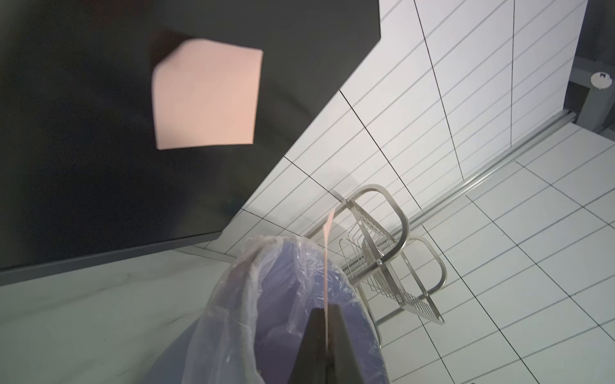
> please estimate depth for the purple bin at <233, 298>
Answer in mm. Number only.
196
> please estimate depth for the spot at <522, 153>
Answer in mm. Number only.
655
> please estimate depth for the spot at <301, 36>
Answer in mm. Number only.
183
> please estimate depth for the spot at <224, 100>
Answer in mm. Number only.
174
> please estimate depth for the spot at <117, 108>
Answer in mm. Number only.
127
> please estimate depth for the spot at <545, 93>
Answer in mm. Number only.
556
